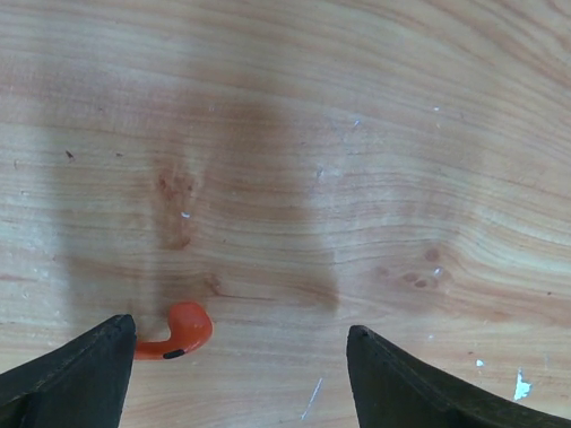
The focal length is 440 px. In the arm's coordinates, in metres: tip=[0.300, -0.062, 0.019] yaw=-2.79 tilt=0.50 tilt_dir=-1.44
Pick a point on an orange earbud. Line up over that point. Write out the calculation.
Orange earbud: at (189, 321)
Spot straight below the gripper: (235, 316)
Error right in the image ≈ -0.016 m
Error up in the image ≈ 0.000 m
Image right, in the arm's axes = (cos(yaw), sin(yaw)) = (cos(-2.79), sin(-2.79)) = (-0.939, -0.344)
Image up, in the arm's axes = (-sin(yaw), cos(yaw)) = (0.344, -0.939)
Move = error right * image right + error up * image up = -0.016 * (-0.939, -0.344) + 0.000 * (0.344, -0.939) = (0.015, 0.006) m
Target = tip + move = (0.300, -0.062) + (0.015, 0.006) = (0.315, -0.056) m
Length of the move = sqrt(0.015^2 + 0.006^2) = 0.016 m
Lined up before moving (within 0.02 m)? 0.016 < 0.02, so yes
